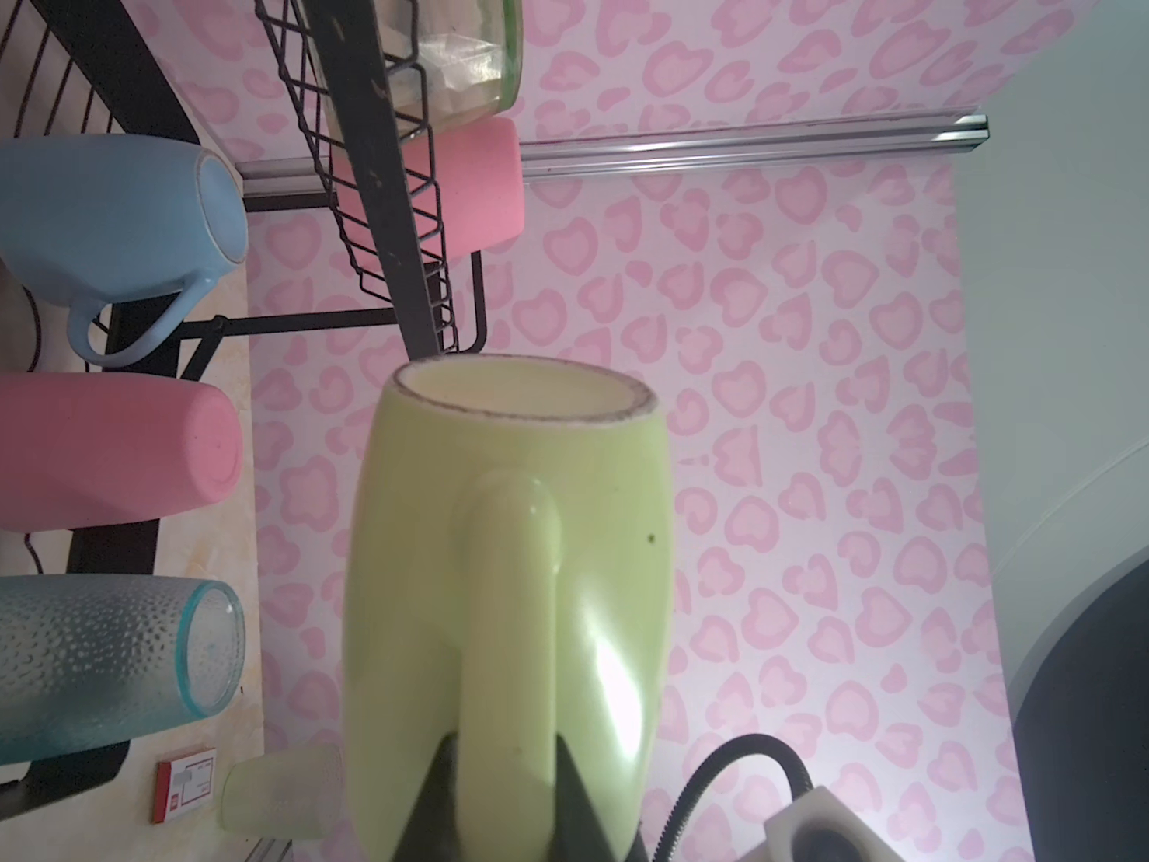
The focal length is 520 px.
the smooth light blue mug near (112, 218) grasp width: 0.117 m
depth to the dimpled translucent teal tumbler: 0.210 m
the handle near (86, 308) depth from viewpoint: 0.298 m
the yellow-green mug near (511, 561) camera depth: 0.079 m
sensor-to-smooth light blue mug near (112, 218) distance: 0.267 m
